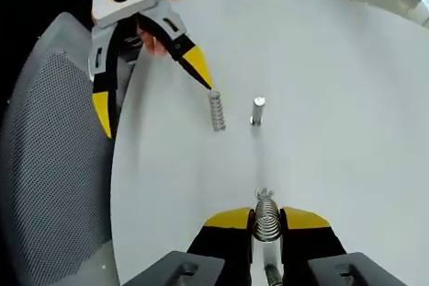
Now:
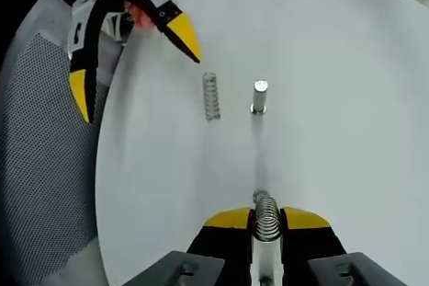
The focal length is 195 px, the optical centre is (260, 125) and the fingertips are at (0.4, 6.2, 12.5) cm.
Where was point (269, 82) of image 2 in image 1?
[266, 97]
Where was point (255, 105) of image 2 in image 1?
[254, 117]
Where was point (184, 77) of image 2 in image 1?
[191, 95]
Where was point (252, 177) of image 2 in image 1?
[252, 180]
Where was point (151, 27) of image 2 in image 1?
[164, 54]
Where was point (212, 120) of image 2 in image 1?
[218, 131]
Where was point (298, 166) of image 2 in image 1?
[292, 169]
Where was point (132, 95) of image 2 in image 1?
[145, 111]
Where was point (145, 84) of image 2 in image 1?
[156, 101]
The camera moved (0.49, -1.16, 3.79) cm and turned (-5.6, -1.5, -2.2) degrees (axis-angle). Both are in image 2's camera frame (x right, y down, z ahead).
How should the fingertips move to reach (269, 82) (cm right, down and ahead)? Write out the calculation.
Same point in image 1: (266, 97)
Lens distortion: small
Corrected for the turn = (266, 97) rotated by (5.6, 1.5, 2.2) degrees = (273, 78)
Parallax in x = 273 - 269 = 4 px, too small to triangulate
Estimated depth ~ 22.3 cm
Right of the camera = (x - centre x) * depth / focal length = (269 - 260) * 22.3 / 195 = 1.0 cm
Down from the camera = (y - centre y) * depth / focal length = (82 - 125) * 22.3 / 195 = -4.9 cm
Offset = (right, down, depth) - fingertips = (1.0, -4.9, 22.3) - (0.4, 6.2, 12.5) = (0.6, -11.1, 9.8) cm
Between the fingers? no
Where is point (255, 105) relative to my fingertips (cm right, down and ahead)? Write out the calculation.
Same point in image 1: (254, 117)
Lens distortion: small
Corrected for the turn = (254, 117) rotated by (5.6, 1.5, 2.2) degrees = (260, 98)
Parallax in y = 98 - 105 = -7 px, too small to triangulate
Estimated depth ~ 18.9 cm
Right of the camera = (x - centre x) * depth / focal length = (255 - 260) * 18.9 / 195 = -0.5 cm
Down from the camera = (y - centre y) * depth / focal length = (105 - 125) * 18.9 / 195 = -1.9 cm
Offset = (right, down, depth) - fingertips = (-0.5, -1.9, 18.9) - (0.4, 6.2, 12.5) = (-0.9, -8.1, 6.4) cm
Between the fingers? no
